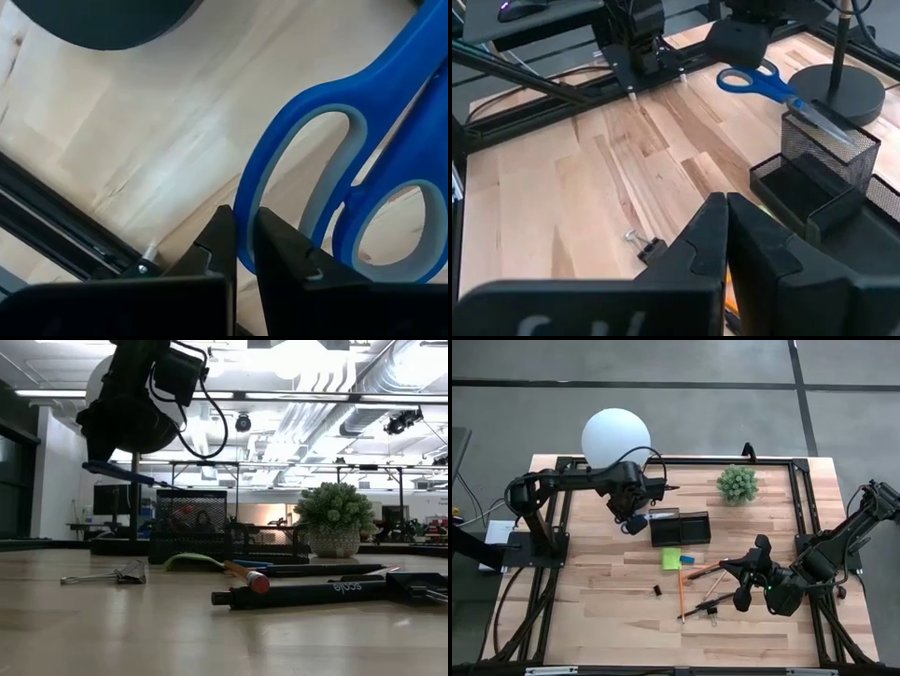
(1) How far do I shift left or right to line up with the blue-handled scissors at pixel 754,80? Answer in m.
Solution: Right: 0.059 m
